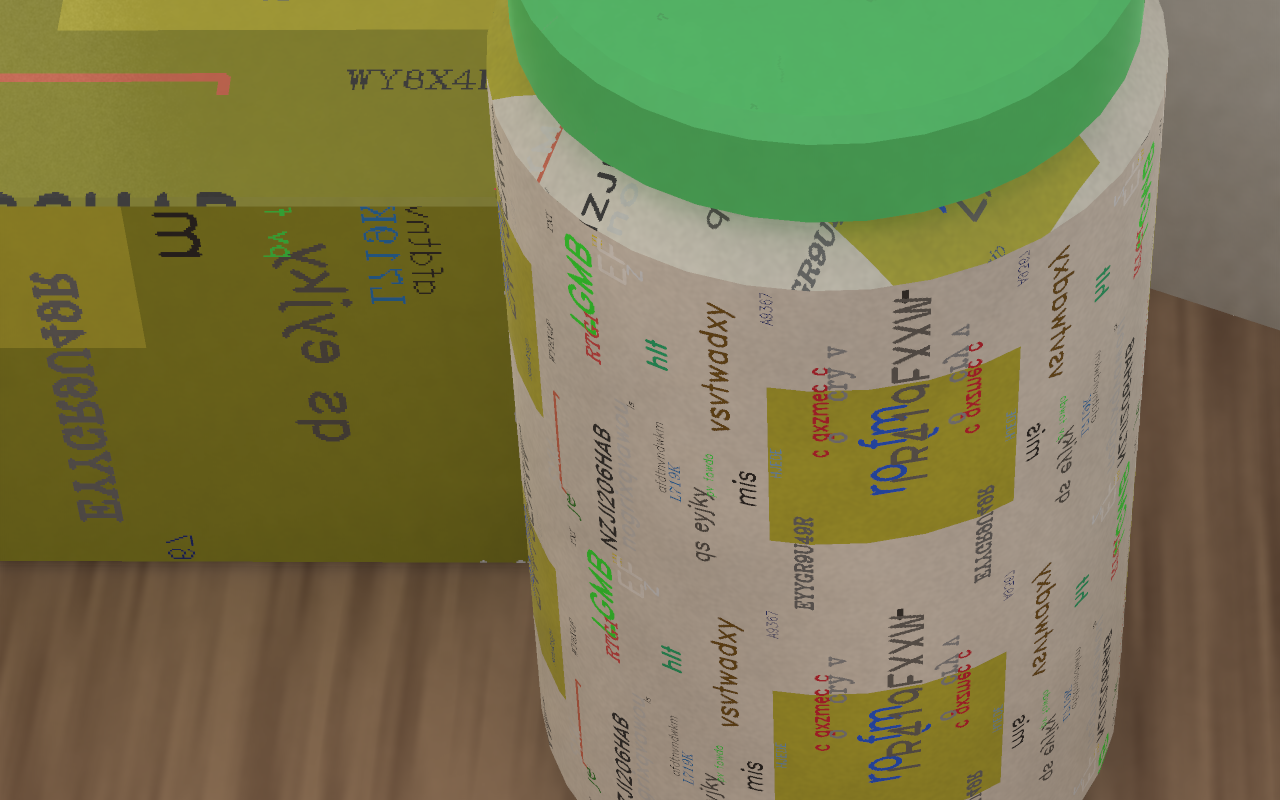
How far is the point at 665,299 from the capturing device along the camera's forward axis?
43.5 cm

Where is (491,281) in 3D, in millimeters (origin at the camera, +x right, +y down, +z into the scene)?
(-18, -15, 515)

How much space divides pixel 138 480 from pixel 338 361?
3.6 centimetres

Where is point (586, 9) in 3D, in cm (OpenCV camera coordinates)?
(-0.5, -4.0, 42.7)

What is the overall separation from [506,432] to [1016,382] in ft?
0.35

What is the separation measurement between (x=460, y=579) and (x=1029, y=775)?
3.57 inches

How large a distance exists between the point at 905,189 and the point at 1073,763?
0.11 meters

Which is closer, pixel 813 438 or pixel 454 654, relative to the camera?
pixel 813 438

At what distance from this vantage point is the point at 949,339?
43.5 centimetres

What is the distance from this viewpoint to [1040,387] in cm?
44.9

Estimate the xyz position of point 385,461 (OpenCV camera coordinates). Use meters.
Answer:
(-0.033, 0.008, 0.540)

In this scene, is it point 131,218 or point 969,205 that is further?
point 131,218

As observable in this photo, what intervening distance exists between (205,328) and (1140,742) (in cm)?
12.9

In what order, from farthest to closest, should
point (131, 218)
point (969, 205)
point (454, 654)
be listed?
point (454, 654), point (131, 218), point (969, 205)

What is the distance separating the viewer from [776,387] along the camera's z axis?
0.44 m

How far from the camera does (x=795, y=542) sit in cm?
45.7

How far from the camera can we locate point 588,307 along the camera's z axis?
44.5 cm

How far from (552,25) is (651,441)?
0.05 meters

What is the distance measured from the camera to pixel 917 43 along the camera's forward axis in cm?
42.2

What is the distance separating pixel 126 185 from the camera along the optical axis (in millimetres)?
508

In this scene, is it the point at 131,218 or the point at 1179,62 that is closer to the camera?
the point at 131,218

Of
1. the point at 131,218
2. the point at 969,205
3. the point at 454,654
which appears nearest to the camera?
the point at 969,205

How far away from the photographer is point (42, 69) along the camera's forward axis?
0.52 m
